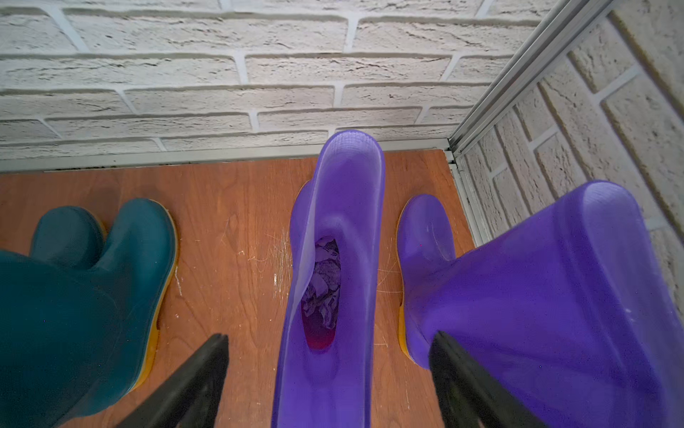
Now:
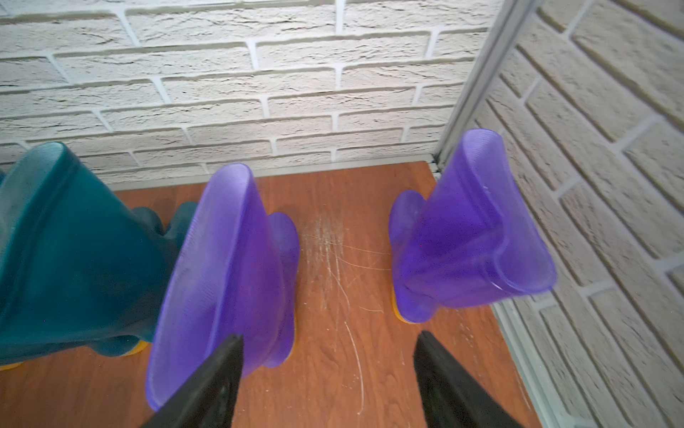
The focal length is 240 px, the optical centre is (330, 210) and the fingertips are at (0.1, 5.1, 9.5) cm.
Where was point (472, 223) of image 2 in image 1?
[581, 347]
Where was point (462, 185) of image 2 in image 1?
[568, 275]
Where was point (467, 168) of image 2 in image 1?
[586, 250]
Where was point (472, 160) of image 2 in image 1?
[593, 234]
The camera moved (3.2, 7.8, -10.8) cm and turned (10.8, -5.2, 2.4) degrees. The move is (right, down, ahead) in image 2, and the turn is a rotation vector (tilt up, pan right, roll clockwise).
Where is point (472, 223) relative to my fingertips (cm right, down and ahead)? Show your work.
Same point in image 1: (581, 347)
Lens distortion: small
With the camera's turn undone = (581, 347) rotated by (-10.8, 5.2, -2.4) degrees = (685, 423)
Parallax in x = 685 − 472 = 213 px
Pixels from centre = 685 − 330 = 355 px
Depth = (focal length × move right − pixels from centre × move ahead) ÷ parallax = (240 × 3.2 − 355 × (-10.8)) ÷ 213 = (768 − (-3834)) ÷ 213 = 4602 ÷ 213 = 21.6 cm
Right of the camera = (x − centre x) × depth ÷ focal length = (472 − 330) × 21.6 ÷ 240 = 12.8 cm
Down from the camera = (y − centre y) × depth ÷ focal length = (223 − 210) × 21.6 ÷ 240 = 1.2 cm
Offset = (right, down, depth) − fingertips = (12.8, 1.2, 21.6) − (0.1, 5.1, 9.5) = (12.7, -3.9, 12.1) cm
Would the fingertips close on that exact spot? no
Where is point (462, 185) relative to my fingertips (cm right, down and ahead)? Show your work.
Same point in image 1: (568, 275)
Lens distortion: small
With the camera's turn undone = (568, 275) rotated by (-10.8, 5.2, -2.4) degrees = (641, 324)
Parallax in x = 641 − 462 = 179 px
Pixels from centre = 641 − 330 = 311 px
Depth = (focal length × move right − pixels from centre × move ahead) ÷ parallax = (240 × 3.2 − 311 × (-10.8)) ÷ 179 = (768 − (-3358.8)) ÷ 179 = 4126.8 ÷ 179 = 23.1 cm
Right of the camera ≈ 12.8 cm
Down from the camera ≈ -2.2 cm
Offset = (right, down, depth) − fingertips = (12.8, -2.2, 23.1) − (0.1, 5.1, 9.5) = (12.7, -7.3, 13.6) cm
Would the fingertips close on that exact spot? no
